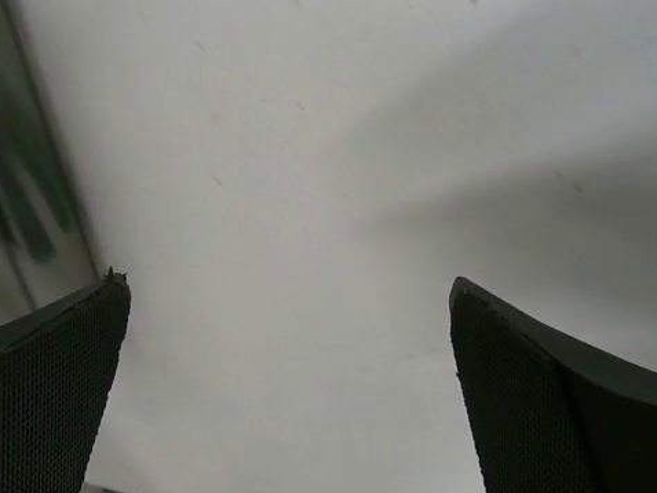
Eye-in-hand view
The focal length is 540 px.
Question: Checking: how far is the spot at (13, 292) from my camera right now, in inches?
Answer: Around 14.6 in.

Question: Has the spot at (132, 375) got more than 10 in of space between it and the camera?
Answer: Yep.

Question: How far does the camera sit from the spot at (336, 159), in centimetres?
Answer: Around 22.7 cm.

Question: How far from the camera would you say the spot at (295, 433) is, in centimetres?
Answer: Around 35.9 cm.

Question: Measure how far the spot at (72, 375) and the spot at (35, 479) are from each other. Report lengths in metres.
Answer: Around 0.021 m.

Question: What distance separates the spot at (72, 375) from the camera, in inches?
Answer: Around 4.5 in.

